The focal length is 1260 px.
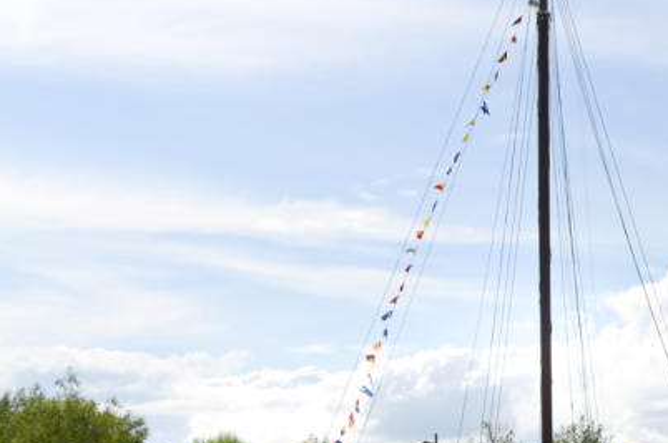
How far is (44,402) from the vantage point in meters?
70.6

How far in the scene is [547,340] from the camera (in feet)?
133

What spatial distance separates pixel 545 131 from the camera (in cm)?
4239

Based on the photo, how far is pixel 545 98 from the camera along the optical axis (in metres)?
42.6
